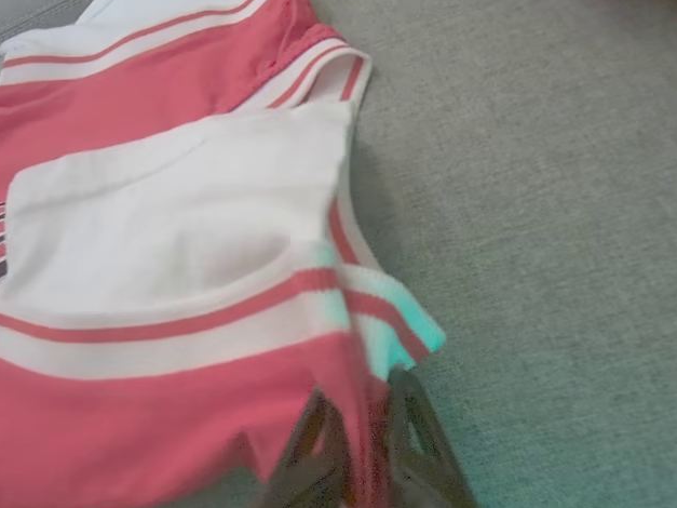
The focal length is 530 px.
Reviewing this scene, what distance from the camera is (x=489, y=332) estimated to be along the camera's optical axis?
14.5 cm

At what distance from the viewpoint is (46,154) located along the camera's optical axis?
0.778 ft

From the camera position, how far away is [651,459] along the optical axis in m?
0.117

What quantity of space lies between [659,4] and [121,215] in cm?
20.2

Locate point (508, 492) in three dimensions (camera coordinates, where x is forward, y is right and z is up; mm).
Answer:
(122, 42, -58)

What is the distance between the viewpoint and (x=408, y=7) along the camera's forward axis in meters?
0.244

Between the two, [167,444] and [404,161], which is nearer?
[167,444]

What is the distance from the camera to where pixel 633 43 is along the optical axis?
193 millimetres

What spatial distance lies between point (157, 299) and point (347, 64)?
128mm

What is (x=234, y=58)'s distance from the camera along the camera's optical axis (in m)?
0.238

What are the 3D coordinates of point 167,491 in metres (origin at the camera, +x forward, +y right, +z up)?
(0.122, -0.041, -0.056)

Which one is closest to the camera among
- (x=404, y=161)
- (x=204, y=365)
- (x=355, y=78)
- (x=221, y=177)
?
(x=204, y=365)

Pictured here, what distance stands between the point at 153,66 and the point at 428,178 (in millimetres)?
144

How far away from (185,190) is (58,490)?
0.296 feet

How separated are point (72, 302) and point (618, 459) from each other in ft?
0.496

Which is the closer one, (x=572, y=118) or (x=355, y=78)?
(x=572, y=118)

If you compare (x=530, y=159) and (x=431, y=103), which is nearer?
(x=530, y=159)

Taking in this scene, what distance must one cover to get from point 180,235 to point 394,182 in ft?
0.245

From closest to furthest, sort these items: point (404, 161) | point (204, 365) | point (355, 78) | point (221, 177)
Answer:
point (204, 365)
point (221, 177)
point (404, 161)
point (355, 78)

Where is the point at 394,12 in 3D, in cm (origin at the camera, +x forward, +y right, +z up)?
(24.4, 2.4, 10.1)

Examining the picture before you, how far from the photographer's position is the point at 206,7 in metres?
0.267

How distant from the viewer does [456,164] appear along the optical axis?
0.594 ft

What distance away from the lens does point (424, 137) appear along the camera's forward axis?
0.192 metres
